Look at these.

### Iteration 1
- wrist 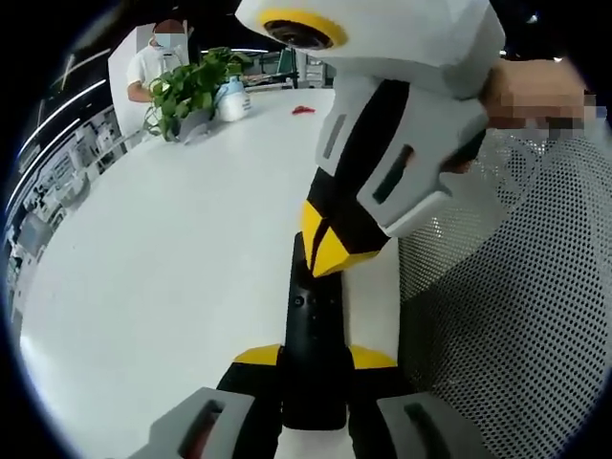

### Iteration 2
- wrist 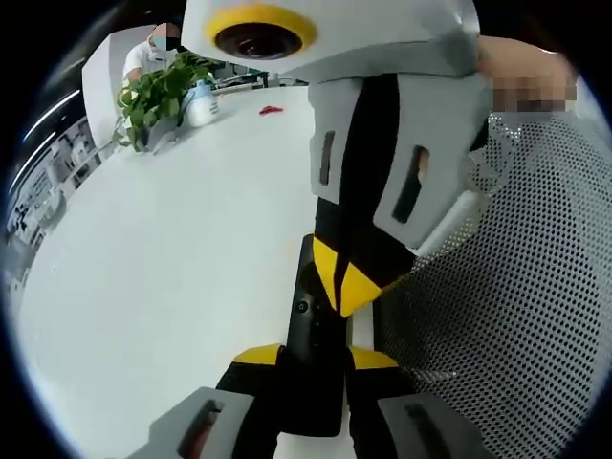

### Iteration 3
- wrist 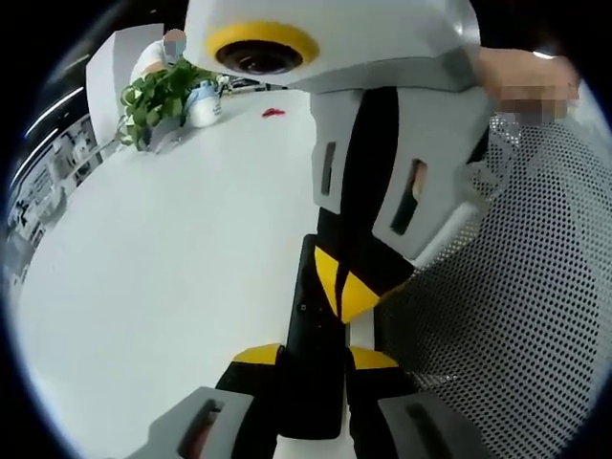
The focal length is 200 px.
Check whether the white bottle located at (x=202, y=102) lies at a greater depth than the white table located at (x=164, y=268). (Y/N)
Y.
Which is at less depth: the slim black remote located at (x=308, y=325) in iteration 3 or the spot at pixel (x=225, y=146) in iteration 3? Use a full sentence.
Of the slim black remote located at (x=308, y=325) in iteration 3 and the spot at pixel (x=225, y=146) in iteration 3, the camera is closer to the slim black remote located at (x=308, y=325) in iteration 3.
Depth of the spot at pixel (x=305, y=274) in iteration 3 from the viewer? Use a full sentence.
The distance between the lens and the spot at pixel (x=305, y=274) in iteration 3 is 17.2 centimeters.
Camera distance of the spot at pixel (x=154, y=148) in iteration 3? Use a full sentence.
The spot at pixel (x=154, y=148) in iteration 3 has a depth from the camera of 38.2 centimeters.
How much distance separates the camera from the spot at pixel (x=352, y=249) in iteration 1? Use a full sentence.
The camera sees the spot at pixel (x=352, y=249) in iteration 1 at a depth of 11.0 centimeters.
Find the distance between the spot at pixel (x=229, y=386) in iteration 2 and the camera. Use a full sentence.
The camera depth at the spot at pixel (x=229, y=386) in iteration 2 is 6.3 centimeters.
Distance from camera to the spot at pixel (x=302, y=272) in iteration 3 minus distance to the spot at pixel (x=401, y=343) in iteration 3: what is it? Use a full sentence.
The range offset of the spot at pixel (x=302, y=272) in iteration 3 beyond the spot at pixel (x=401, y=343) in iteration 3 is 3.6 centimeters.
